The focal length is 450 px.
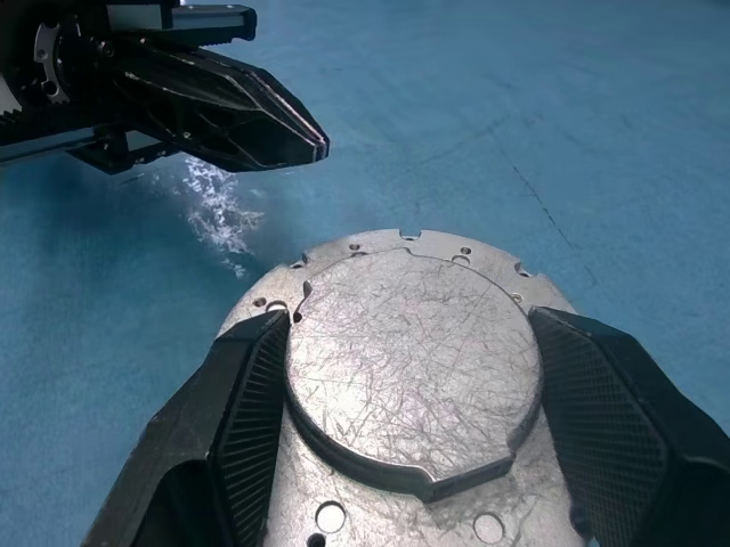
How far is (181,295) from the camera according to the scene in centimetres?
16.9

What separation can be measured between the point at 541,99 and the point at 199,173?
0.195 meters

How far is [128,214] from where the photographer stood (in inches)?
7.88

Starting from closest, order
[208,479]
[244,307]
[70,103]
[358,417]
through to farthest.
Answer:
[208,479] < [358,417] < [244,307] < [70,103]

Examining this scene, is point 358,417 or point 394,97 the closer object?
point 358,417

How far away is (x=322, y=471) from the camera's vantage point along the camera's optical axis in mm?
84

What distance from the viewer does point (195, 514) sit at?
0.062m

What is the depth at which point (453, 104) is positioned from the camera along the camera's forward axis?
25.7cm

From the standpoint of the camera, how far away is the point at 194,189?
0.692 ft

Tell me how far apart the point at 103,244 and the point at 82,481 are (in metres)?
0.099

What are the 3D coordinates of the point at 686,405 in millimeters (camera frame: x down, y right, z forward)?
(20, 49, 66)

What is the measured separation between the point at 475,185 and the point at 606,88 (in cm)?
13.3

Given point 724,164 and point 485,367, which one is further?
point 724,164

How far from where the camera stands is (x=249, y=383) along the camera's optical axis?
0.251 ft

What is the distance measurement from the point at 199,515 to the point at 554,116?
0.256 meters

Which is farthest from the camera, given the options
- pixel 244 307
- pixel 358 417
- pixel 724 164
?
pixel 724 164

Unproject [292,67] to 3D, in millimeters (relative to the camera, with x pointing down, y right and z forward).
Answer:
(-135, -42, 294)

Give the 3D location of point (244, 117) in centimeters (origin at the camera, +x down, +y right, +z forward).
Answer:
(-4.0, -2.9, 11.7)

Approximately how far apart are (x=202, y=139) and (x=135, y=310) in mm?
75

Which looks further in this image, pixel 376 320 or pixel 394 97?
pixel 394 97

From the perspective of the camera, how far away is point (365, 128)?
24.3 cm

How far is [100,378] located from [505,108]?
0.775 ft

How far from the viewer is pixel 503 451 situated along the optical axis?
80mm
